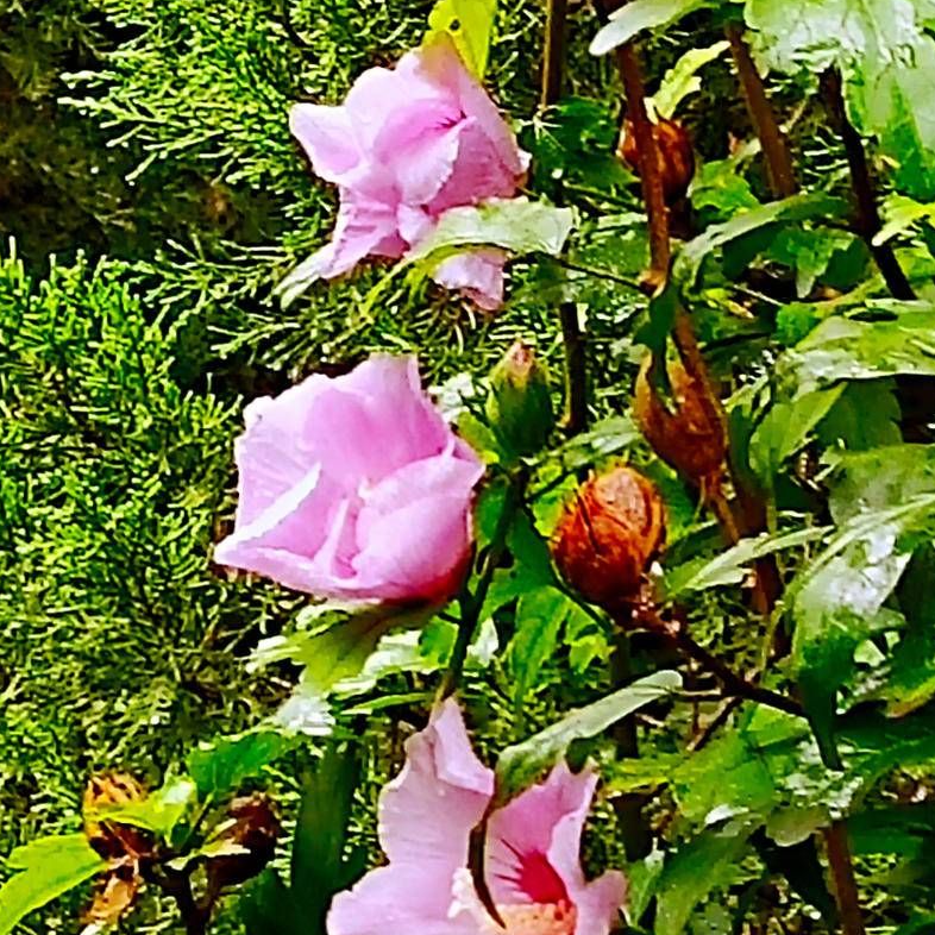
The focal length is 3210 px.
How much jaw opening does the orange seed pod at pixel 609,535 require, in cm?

2.2 centimetres

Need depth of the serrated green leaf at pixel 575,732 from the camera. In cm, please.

67.3 centimetres

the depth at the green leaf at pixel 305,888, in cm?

77.9 centimetres

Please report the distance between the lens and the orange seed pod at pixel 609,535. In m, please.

0.679 metres

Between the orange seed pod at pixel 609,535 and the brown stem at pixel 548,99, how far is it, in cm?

10.8 centimetres

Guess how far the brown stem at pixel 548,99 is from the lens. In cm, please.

73.5 centimetres

